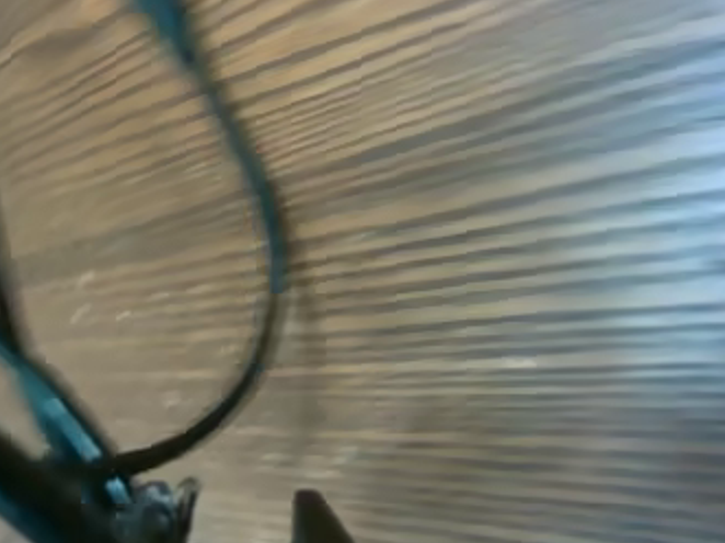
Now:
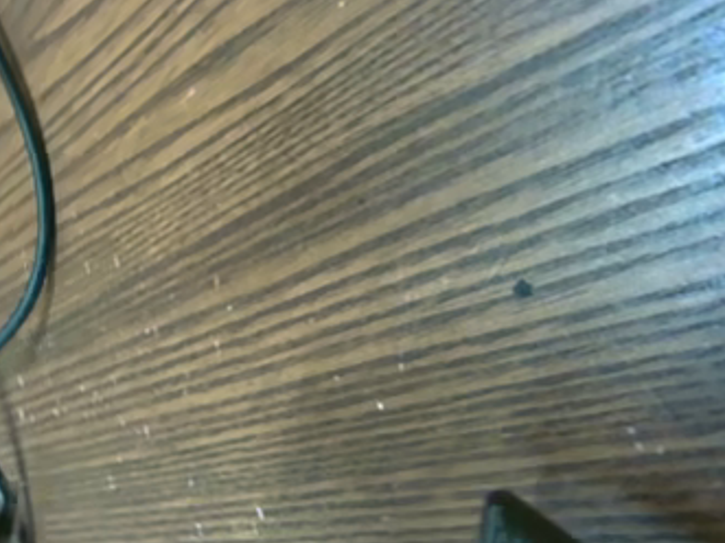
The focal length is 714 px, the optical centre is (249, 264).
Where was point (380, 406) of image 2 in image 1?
[515, 364]
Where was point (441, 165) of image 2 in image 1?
[654, 120]
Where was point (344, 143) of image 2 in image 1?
[538, 81]
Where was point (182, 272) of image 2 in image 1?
[305, 192]
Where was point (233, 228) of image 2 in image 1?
[378, 154]
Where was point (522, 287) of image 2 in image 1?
[723, 264]
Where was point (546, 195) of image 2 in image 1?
out of view
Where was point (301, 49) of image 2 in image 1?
out of view
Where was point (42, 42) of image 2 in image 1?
out of view
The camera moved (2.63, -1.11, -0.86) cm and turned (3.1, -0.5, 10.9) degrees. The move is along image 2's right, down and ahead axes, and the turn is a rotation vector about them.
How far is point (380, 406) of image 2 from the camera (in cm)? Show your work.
In image 1: (515, 364)
Lens distortion: small
Corrected for the turn = (515, 364) rotated by (-3.1, 0.5, -10.9) degrees = (542, 350)
Shift in x = 542 − 380 = 162 px
Pixels from centre = 542 − 249 = 293 px
Depth = (focal length × move right − pixels from centre × move ahead) / shift = (714 × 2.63 − 293 × (-0.86)) / 162 = (1877.82 − (-251.98)) / 162 = 2129.8 / 162 = 13.1 cm
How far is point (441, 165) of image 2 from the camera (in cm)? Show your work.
In image 1: (654, 120)
Lens distortion: small
Corrected for the turn = (654, 120) rotated by (-3.1, 0.5, -10.9) degrees = (627, 85)
Shift in x = 627 − 441 = 186 px
Pixels from centre = 627 − 249 = 378 px
Depth = (focal length × move right − pixels from centre × move ahead) / shift = (714 × 2.63 − 378 × (-0.86)) / 186 = (1877.82 − (-325.08)) / 186 = 2202.9 / 186 = 11.8 cm
